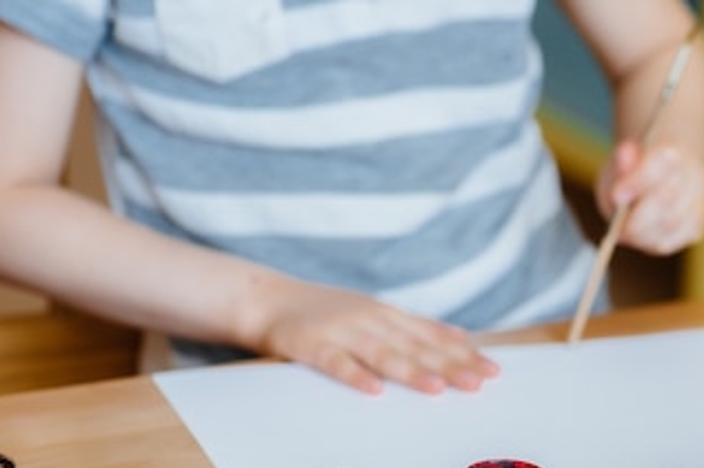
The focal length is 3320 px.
Prompt: Please tell me the depth of the paintbrush at x=625, y=205 as seen from the camera. Give it in feet. Digits only.
Response: 5.4

Prompt: Between the surface at x=558, y=262 and the surface at x=483, y=375, which is further from where the shot was taken?
Response: surface at x=558, y=262

Prompt: what is distance of the surface at x=149, y=451 to the camera
Give it in feet. Digits only.
Response: 4.7

Prompt: Give me the range from the camera to the surface at x=158, y=216. Give it in feet. Digits only.
Response: 5.6

Prompt: What is the true 3D distance from the surface at x=158, y=216 to the paintbrush at x=625, y=205, in feet? Digits only.
Response: 0.8

